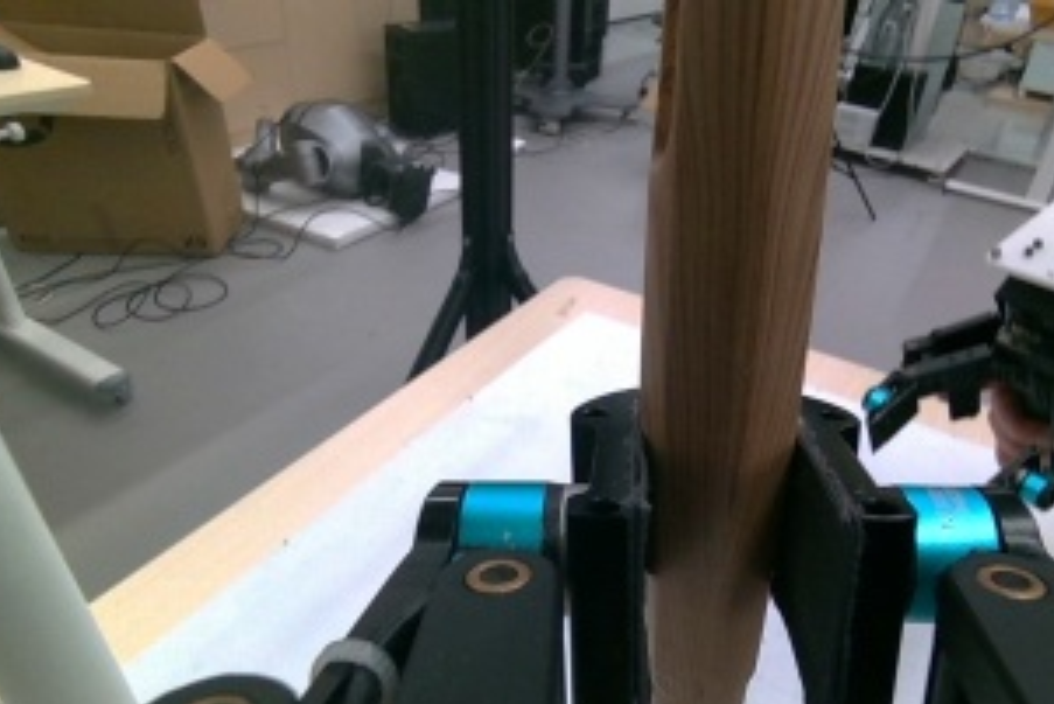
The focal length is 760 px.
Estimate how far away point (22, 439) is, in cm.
149.1
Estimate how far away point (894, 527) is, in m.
0.07
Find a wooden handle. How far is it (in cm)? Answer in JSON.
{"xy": [740, 173], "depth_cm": 7.6}
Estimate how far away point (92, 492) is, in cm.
139.6
